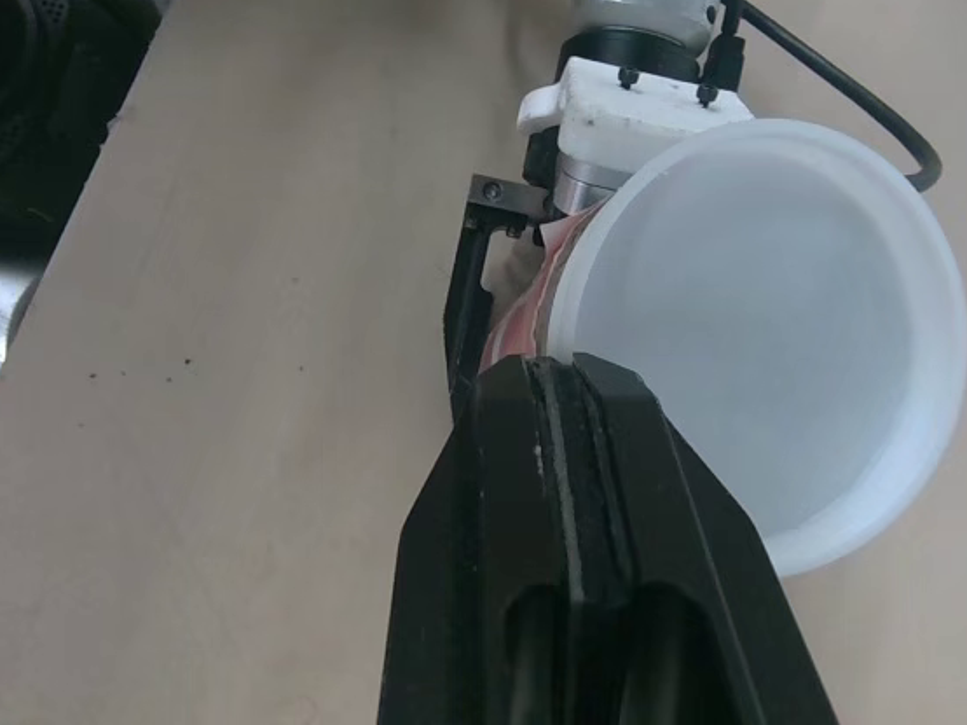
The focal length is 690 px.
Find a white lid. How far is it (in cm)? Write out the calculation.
Position in the image: (779, 339)
Opposite edges: (634, 175), (934, 467)
Span in the image = sqrt((934 - 634)**2 + (467 - 175)**2) = 419 px
Actual span ~ 6.8 cm
Distance = focal length * actual span / span in the image = 690 * 6.8 / 419 = 11.2 cm
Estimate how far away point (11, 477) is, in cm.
23.1
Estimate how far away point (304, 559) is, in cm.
23.6
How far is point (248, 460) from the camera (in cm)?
23.9
